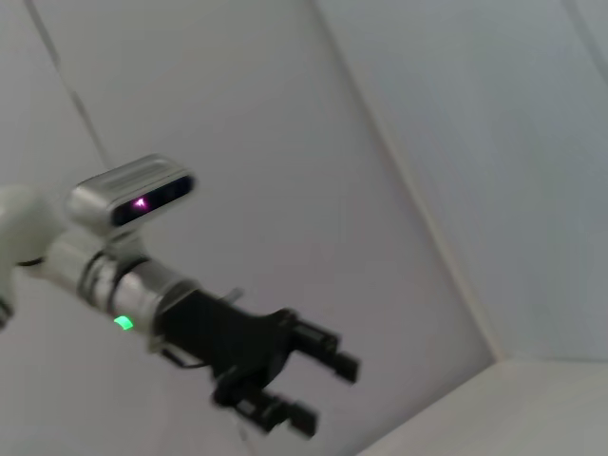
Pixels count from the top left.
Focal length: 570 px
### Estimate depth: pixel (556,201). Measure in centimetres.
Depth: 65.3 centimetres.

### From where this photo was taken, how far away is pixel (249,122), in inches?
Approximately 31.7 inches.

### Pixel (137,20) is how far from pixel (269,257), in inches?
Around 14.3 inches.

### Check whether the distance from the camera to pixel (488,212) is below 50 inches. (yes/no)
yes

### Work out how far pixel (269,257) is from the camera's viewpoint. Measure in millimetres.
It's 799 millimetres away.

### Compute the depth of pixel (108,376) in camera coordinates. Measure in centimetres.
It's 73.1 centimetres away.

